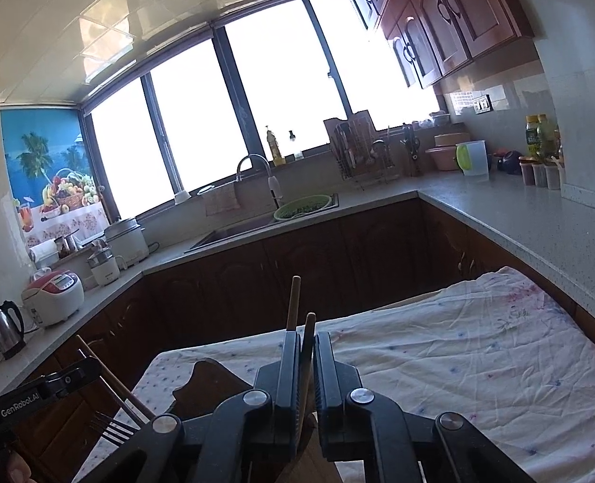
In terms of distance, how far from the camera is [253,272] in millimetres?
1350

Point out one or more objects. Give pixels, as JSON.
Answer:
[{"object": "kettle", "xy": [6, 328]}, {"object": "wooden chopstick", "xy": [308, 333]}]

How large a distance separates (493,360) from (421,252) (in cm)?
98.4

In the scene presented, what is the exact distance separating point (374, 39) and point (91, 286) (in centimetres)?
234.0

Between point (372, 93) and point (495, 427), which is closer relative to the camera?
point (495, 427)

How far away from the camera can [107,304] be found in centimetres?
112.8

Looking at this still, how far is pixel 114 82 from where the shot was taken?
1.796 metres

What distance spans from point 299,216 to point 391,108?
104.5cm

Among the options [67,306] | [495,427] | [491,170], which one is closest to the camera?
[495,427]

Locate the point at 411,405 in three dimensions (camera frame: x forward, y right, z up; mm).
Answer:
(286, 134, -190)

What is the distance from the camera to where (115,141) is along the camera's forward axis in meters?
1.987

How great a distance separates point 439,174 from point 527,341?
125.9 cm

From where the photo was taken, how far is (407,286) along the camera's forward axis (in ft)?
4.200

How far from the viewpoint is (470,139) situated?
1479 millimetres

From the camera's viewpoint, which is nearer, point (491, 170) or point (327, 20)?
point (491, 170)

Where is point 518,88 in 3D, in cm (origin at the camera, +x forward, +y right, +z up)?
(83.5, 90.5, 66.1)

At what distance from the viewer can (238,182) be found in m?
1.785

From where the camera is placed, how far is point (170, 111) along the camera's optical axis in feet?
6.272
